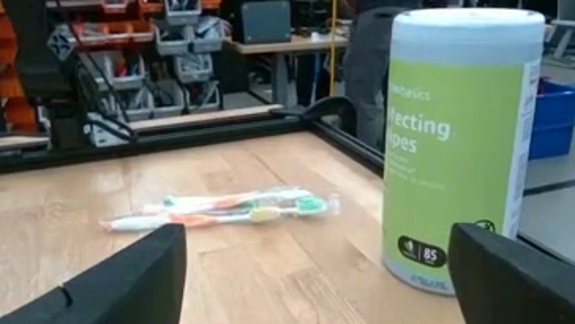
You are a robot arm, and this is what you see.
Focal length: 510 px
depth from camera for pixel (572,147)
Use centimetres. roughly 317.4 cm
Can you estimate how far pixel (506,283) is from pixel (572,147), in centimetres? roughly 352.4 cm
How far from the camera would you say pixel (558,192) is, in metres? roughly 2.577 m
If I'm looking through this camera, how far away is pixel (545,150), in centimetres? roughly 296.6 cm
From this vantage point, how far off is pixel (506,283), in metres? roughly 0.086 m
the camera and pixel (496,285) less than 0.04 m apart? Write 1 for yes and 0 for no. 0
